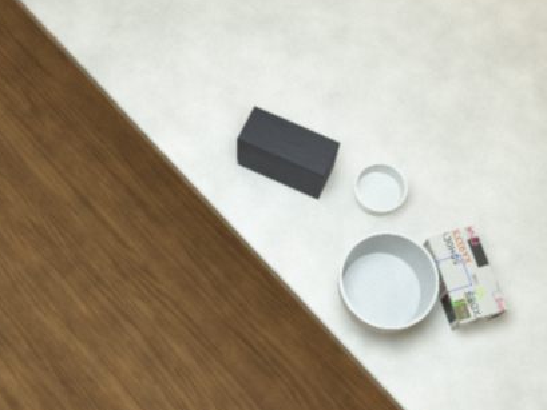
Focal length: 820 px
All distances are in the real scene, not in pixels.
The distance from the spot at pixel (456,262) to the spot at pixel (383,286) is 87 mm.
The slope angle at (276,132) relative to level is 0°.
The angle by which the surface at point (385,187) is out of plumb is 90°.
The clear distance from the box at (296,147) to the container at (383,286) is 77 mm.
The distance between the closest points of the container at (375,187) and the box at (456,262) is 51 mm.
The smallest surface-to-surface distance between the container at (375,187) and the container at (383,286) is 38 mm.
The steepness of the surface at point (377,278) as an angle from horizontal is 0°.
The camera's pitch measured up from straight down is 20°.
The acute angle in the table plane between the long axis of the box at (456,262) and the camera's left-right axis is 73°.
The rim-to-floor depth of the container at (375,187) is 21 mm.
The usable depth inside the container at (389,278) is 54 mm.
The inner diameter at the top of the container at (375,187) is 57 mm.
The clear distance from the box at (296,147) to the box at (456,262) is 132 mm.
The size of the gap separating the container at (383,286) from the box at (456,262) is 10 mm.
